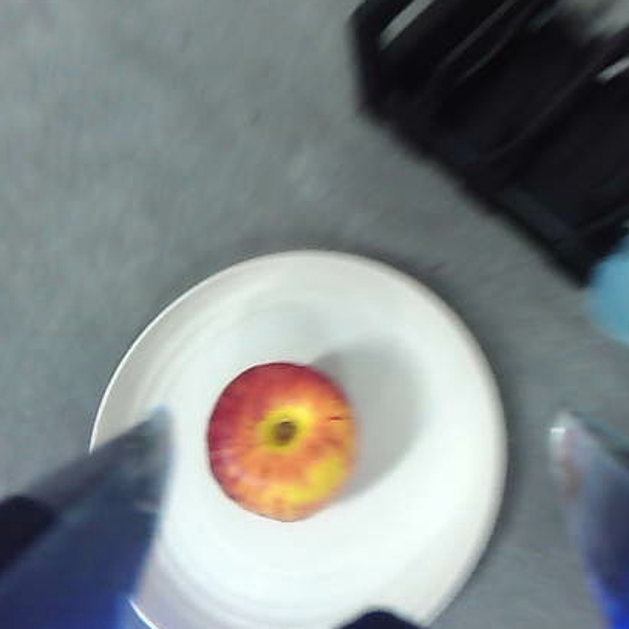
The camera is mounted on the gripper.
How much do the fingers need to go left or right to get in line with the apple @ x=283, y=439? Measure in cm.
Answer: Roughly 3.5 centimeters to the left.
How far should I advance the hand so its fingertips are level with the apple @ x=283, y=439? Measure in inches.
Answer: That'd be 5.4 inches.
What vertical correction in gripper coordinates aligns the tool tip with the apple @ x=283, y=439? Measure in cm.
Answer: Shift 9.1 centimeters down.
